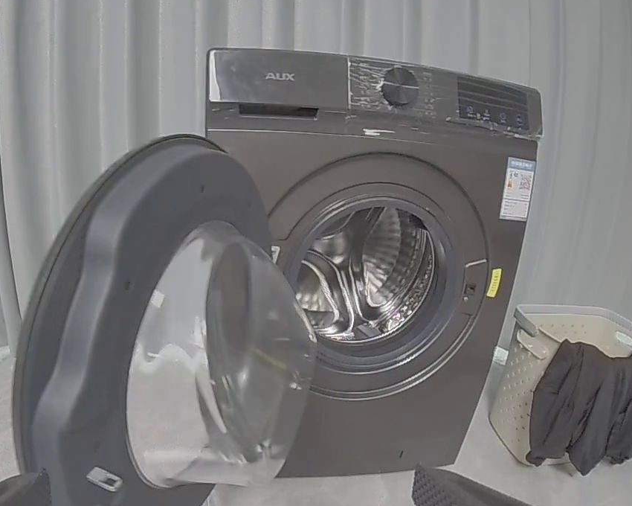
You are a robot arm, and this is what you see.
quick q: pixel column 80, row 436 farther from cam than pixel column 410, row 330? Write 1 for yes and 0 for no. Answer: 0
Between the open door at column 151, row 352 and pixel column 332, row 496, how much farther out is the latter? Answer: 0.476 m
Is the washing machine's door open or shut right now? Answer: It's open.
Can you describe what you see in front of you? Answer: A dark grey front-loading washing machine stands in front of a pale curtain, with a light-coloured basket holding dark clothing to its right.
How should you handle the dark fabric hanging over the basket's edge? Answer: Grip a thick fold of the fabric and lift it slowly so it doesn't snag on the basket or drag it over.
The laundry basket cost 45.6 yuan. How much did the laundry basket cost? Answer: 45.6 yuan
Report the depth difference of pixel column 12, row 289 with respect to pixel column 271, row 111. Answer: 0.382 m
